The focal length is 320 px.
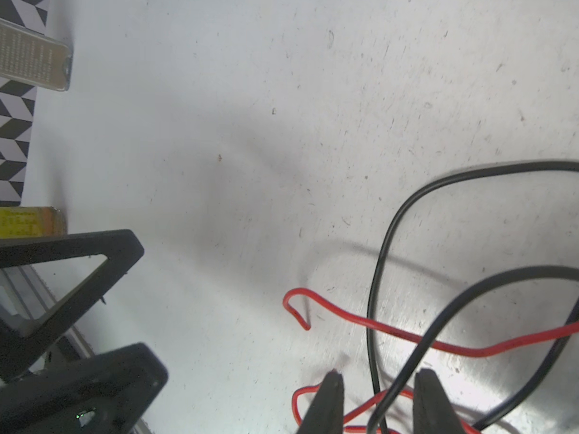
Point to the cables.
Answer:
[563, 164]

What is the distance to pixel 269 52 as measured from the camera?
0.626ft

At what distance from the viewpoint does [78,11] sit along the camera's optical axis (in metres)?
0.377

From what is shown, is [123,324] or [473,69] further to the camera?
[123,324]

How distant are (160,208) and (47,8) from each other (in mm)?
362

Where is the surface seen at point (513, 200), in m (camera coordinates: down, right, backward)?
(-0.006, 0.082, -0.101)

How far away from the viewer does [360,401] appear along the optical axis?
5.82 inches

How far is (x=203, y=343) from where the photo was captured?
9.08 inches

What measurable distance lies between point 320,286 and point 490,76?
0.385ft

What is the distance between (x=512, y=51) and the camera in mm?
100

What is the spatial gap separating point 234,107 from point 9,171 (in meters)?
0.432

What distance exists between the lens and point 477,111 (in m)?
0.110

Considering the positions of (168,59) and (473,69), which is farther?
(168,59)

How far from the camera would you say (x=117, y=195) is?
12.30 inches

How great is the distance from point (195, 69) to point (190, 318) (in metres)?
0.160

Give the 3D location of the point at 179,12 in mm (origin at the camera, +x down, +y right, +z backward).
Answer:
(-140, -76, -253)

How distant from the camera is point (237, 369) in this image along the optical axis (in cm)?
20.8

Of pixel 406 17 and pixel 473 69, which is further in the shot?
pixel 406 17
